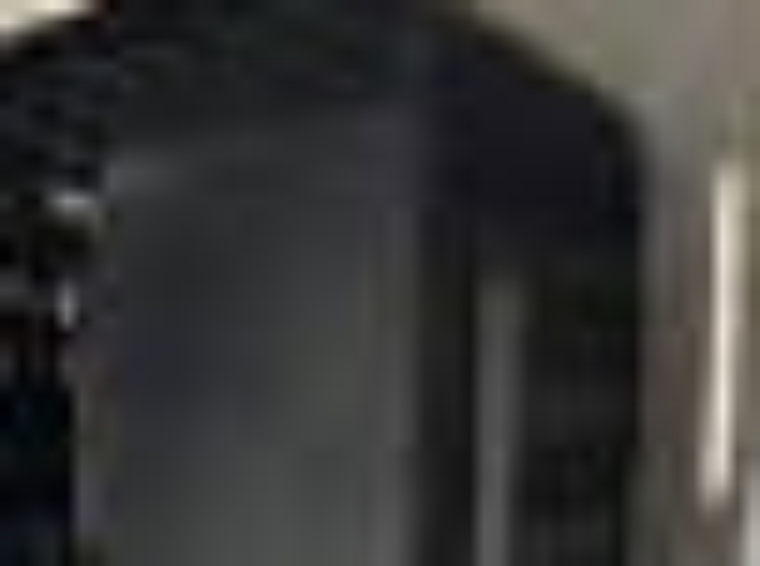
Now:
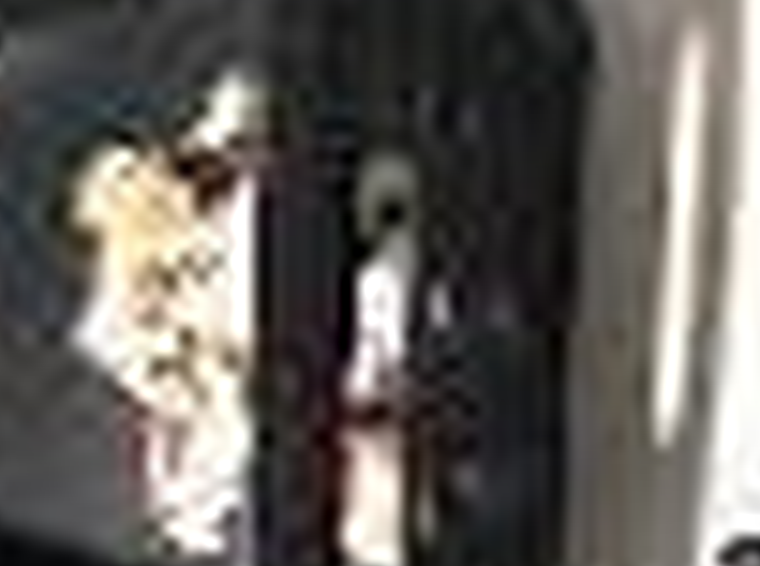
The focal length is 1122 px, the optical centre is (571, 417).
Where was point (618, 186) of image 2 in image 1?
[671, 300]
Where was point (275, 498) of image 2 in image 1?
[421, 562]
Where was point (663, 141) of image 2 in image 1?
[706, 261]
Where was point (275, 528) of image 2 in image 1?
out of view
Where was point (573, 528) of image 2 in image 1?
out of view
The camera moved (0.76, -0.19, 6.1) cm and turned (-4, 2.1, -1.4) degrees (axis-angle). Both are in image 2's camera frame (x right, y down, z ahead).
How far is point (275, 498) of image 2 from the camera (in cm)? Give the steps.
In image 1: (421, 562)
Lens distortion: small
Corrected for the turn = (421, 562) rotated by (4, -2.1, 1.4) degrees = (377, 479)
Parallax in x = 377 − 275 = 102 px
Pixels from centre = 377 − 571 = -194 px
Depth = (focal length × move right − pixels from centre × move ahead) / parallax = (1122 × 0.76 − (-194) × 6.1) / 102 = (852.72 − (-1183.4)) / 102 = 2036.12 / 102 = 20.0 cm
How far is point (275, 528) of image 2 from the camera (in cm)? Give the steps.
In image 1: out of view, so can't triangulate
Depth by eye ≈ 20.4 cm
